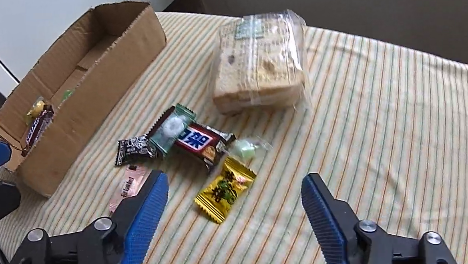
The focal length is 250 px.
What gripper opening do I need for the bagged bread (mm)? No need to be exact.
Just about 85 millimetres.
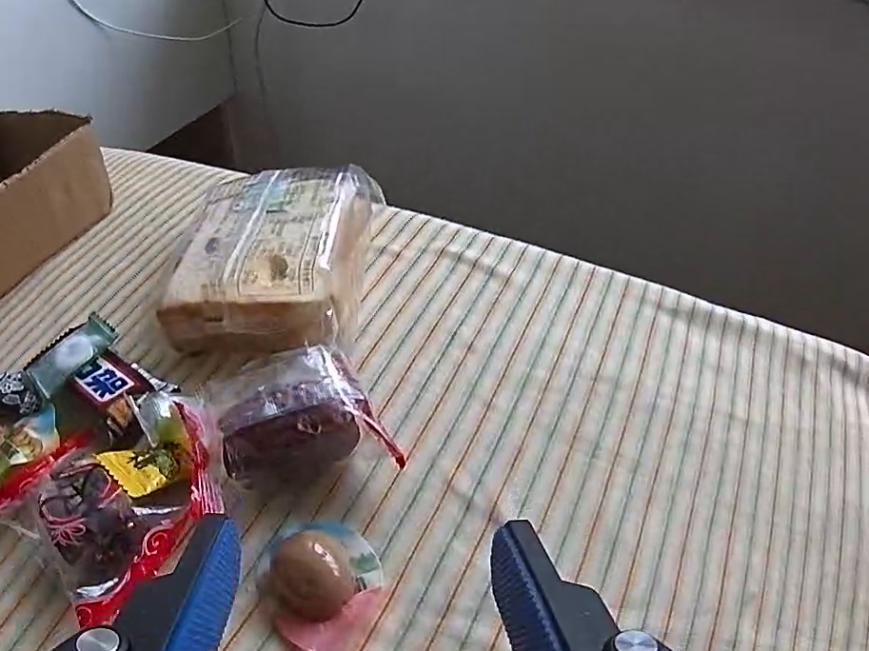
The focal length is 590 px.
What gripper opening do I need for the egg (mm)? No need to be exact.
Just about 28 millimetres.
